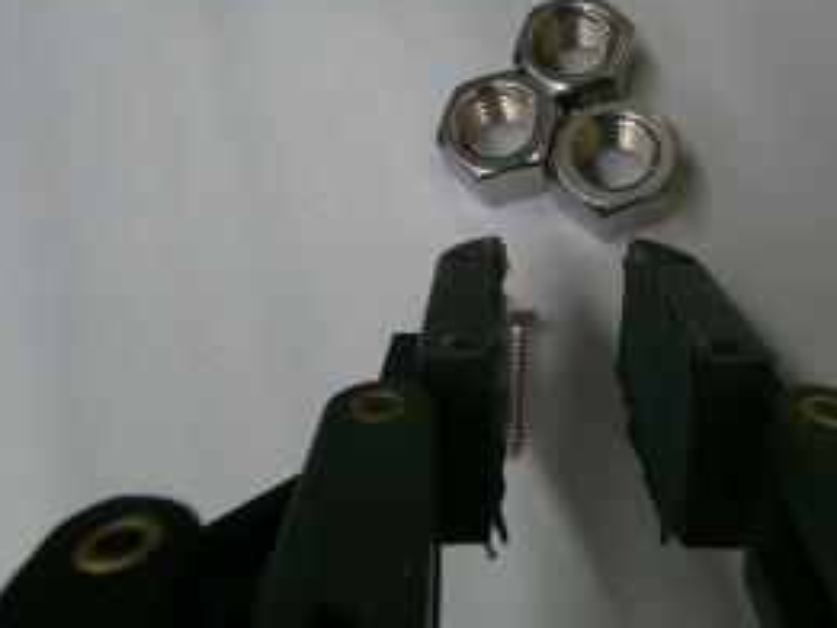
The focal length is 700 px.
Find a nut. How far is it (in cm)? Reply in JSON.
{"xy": [614, 123], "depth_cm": 11.9}
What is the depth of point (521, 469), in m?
0.11
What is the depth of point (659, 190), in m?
0.11
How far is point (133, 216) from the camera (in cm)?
14.3
